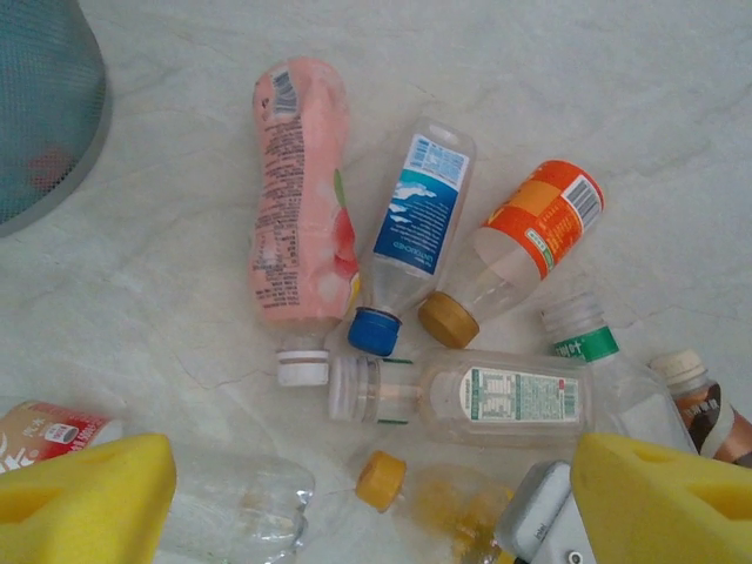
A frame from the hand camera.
**Question:** In the frame, is the pink bottle located at (x=303, y=263) left or right of the gripper jaws?
**Answer:** Left

**Question:** left or right: the blue-labelled bottle located at (x=401, y=270) position relative to gripper in the image?
**Answer:** Right

